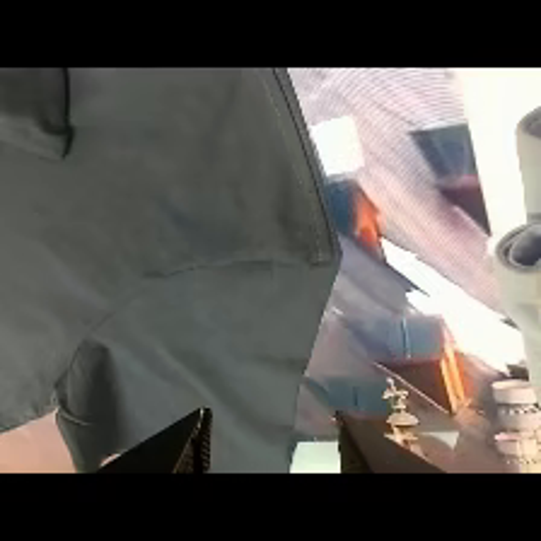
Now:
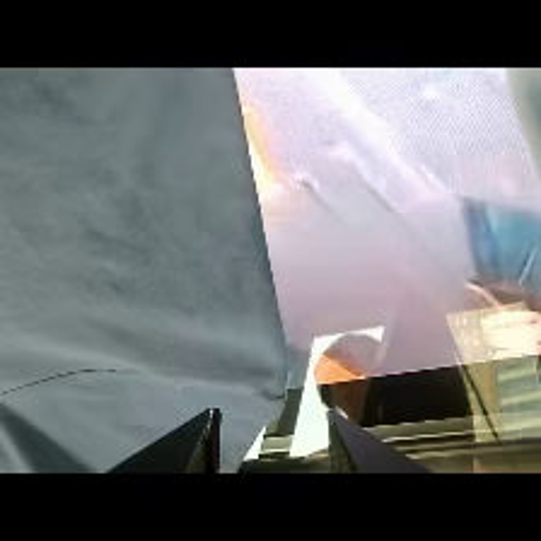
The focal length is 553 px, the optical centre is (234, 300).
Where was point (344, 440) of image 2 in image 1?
on the gripper
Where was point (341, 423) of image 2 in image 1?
on the gripper
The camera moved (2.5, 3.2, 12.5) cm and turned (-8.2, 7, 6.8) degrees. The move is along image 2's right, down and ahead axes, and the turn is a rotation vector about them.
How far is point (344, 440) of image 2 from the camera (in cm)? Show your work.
Same point in image 1: it moves with the camera, so can't triangulate
Depth ≈ 16.7 cm
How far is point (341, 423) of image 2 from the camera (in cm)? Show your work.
Same point in image 1: it moves with the camera, so can't triangulate
Depth ≈ 18.0 cm
